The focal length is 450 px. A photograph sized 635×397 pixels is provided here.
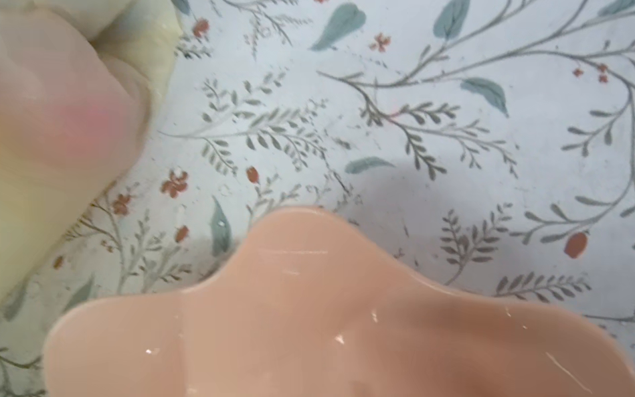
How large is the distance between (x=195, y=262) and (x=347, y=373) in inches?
4.19

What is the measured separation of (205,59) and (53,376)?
18.2cm

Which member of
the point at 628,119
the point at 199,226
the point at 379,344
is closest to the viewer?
the point at 379,344

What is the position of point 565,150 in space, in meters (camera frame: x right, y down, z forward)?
(0.109, -0.019, 0.196)

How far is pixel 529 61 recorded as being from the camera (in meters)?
0.215

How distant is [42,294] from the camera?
266 mm

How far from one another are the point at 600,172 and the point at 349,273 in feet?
0.391

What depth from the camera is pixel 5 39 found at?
0.206 m

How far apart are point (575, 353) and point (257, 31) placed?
0.750 feet

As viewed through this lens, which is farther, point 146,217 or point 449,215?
point 146,217

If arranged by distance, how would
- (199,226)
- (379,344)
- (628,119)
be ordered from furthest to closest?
(199,226) → (628,119) → (379,344)

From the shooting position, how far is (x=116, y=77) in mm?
266

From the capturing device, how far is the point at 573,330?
113mm

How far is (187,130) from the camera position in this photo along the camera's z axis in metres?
0.268

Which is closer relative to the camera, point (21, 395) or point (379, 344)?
point (379, 344)

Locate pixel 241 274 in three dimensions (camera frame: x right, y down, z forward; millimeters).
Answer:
(-28, 27, 166)

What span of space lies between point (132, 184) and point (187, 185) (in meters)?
0.038

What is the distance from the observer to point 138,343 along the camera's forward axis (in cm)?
17.4

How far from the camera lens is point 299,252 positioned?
15.8cm

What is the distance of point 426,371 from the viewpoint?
0.154m

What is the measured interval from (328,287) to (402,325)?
0.029m

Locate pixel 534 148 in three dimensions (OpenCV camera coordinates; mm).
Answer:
(98, -20, 200)

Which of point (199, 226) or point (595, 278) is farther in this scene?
point (199, 226)
